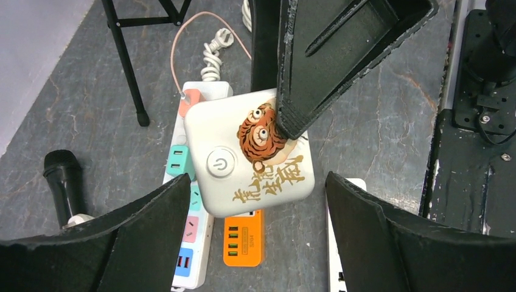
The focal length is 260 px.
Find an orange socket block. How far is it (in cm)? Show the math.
Pixel: (244, 226)
Endpoints: (224, 238), (264, 238)
Size in the image = 264 - 224 = 40 px
Real size ≈ 5.3 cm
Distance from the camera = focal length * real size / size in the image = 260 * 5.3 / 40 = 34.5 cm
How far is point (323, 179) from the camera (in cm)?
37.5
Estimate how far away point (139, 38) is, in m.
0.52
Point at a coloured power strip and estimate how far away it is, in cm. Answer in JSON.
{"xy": [212, 90], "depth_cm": 41.5}
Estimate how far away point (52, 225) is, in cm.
42.7
